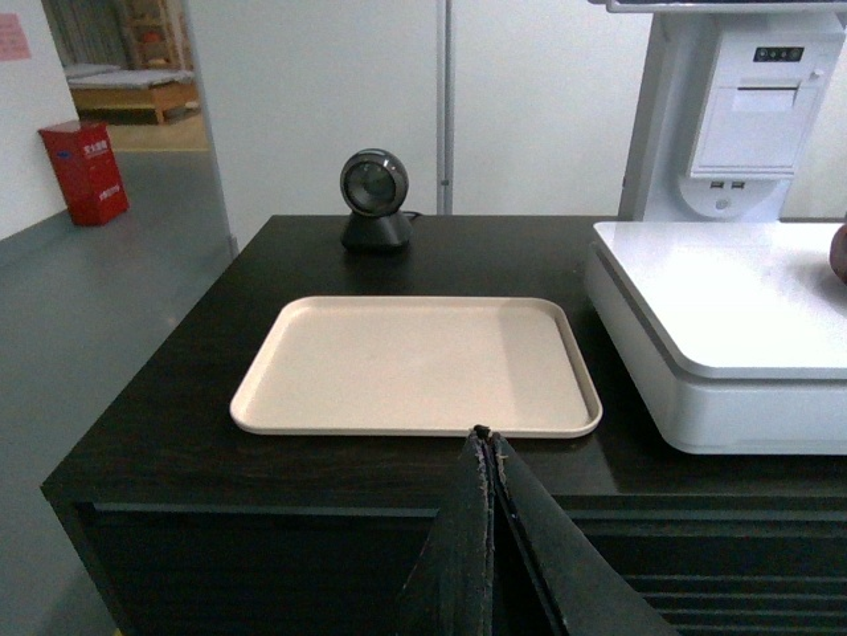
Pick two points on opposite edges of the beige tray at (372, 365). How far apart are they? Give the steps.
Actual size ≈ 30.0 cm
Edges: (252, 364), (586, 368)
Size in pixels = √((586 - 252)² + (368 - 364)²) = 334 px
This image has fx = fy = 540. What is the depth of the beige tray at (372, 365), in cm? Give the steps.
Distance = focal length · actual size / size in pixels = 540 · 30.0 / 334 = 48.5 cm
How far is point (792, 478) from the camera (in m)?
0.376
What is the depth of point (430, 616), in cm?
6.0
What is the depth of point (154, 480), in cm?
38.1
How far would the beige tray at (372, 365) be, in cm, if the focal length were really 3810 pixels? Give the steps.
Distance = focal length · actual size / size in pixels = 3810 · 30.0 / 334 = 342.2 cm
